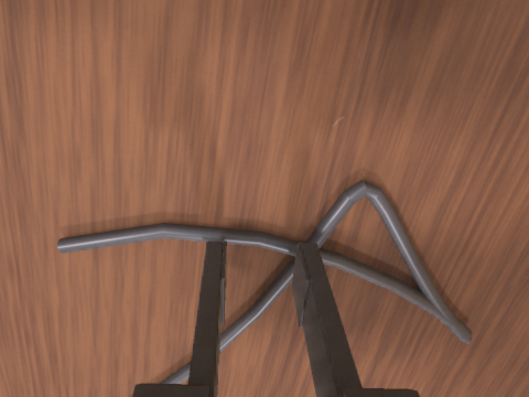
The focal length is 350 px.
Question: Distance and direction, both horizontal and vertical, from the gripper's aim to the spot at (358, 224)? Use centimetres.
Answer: right by 3.9 cm, up by 0.7 cm

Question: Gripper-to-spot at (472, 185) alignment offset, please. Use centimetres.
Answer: right by 7.9 cm, up by 2.3 cm

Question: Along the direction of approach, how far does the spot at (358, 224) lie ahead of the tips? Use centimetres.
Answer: 1.6 cm

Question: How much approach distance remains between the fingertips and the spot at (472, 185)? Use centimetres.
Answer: 1.8 cm

